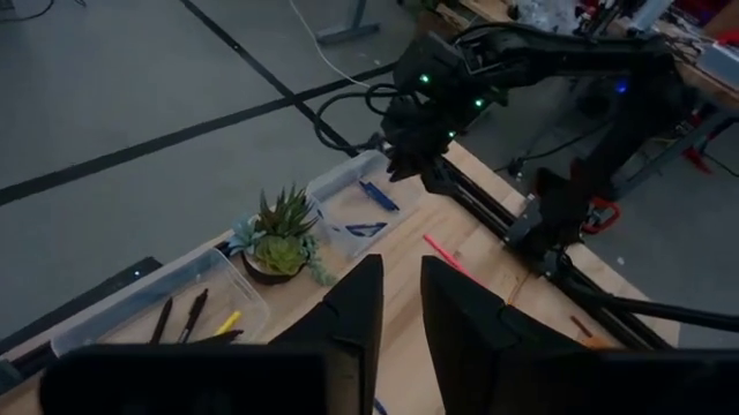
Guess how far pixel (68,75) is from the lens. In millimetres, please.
~1839 mm.
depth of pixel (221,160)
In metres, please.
~1.842 m.
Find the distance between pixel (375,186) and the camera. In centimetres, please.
~78.7 cm.
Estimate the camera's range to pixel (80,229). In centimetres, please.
~140.8 cm.
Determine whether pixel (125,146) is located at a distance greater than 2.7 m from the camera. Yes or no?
No.
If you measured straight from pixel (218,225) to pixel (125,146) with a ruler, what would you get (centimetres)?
~59.6 cm.
